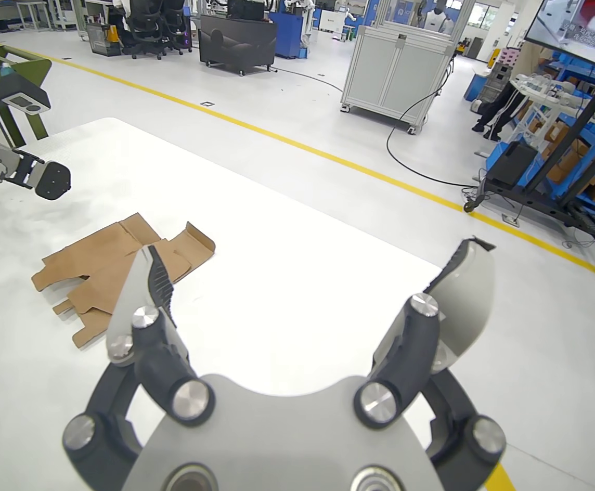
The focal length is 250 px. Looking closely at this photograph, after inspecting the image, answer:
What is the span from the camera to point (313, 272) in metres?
0.437

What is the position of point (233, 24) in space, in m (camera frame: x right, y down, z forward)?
(-0.913, -3.058, 3.196)

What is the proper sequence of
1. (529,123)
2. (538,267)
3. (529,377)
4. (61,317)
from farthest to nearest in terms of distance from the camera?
(529,123)
(538,267)
(529,377)
(61,317)

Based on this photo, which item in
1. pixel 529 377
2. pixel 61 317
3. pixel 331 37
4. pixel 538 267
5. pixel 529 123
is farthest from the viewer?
pixel 331 37

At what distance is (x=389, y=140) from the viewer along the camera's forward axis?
2.601 metres

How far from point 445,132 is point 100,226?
3.714m

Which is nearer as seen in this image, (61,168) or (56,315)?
(56,315)

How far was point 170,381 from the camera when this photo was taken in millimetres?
65

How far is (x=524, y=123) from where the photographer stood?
240.7 centimetres

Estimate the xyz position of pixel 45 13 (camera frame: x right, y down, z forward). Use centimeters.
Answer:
(-443.0, -407.4, 358.2)

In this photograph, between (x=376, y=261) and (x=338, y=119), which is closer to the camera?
(x=376, y=261)

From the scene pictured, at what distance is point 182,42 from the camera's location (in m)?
3.964

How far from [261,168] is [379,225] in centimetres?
94.8

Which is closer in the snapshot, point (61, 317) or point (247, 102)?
point (61, 317)

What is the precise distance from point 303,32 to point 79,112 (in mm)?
4438

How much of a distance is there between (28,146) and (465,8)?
3.219 m

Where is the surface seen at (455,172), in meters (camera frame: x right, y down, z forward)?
(1.467, -0.669, 2.301)

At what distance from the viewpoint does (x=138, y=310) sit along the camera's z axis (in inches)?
3.35

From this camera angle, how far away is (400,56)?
2.446 meters

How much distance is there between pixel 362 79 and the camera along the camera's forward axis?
2739 millimetres

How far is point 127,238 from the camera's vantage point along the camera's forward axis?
0.390m

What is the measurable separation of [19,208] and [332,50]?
7.123 m

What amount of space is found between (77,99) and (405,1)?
3.596 metres
